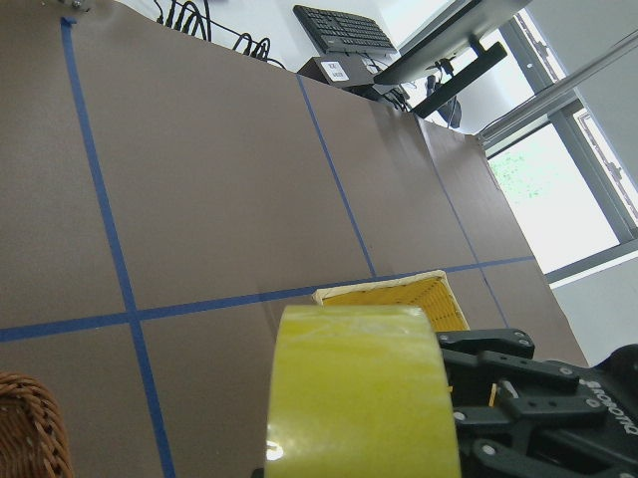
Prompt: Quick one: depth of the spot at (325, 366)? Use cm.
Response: 14.6

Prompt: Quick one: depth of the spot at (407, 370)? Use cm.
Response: 14.6

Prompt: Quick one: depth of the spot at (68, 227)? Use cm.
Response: 42.0

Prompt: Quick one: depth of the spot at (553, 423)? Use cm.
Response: 19.0

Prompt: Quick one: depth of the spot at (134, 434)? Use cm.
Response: 38.2

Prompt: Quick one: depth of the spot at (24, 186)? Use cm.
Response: 40.8

